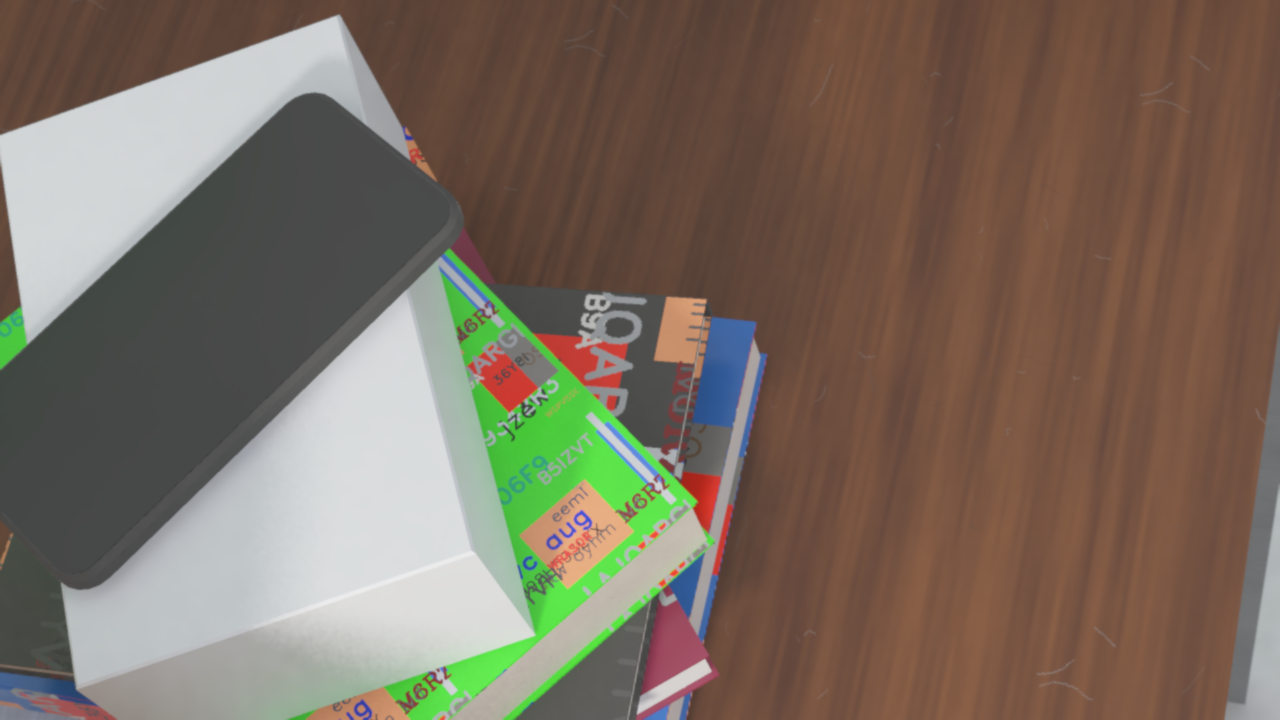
- From the viewpoint of this shot, is the spot at (401, 334) under 30 inches away? Return a boolean.
- true
- If I'm looking through this camera, how far away is the phone near (208, 333)? In inches, please.
- about 22.4 inches
- how far away is the spot at (745, 465) from the camera in this shot
In inches, please.
- about 27.3 inches
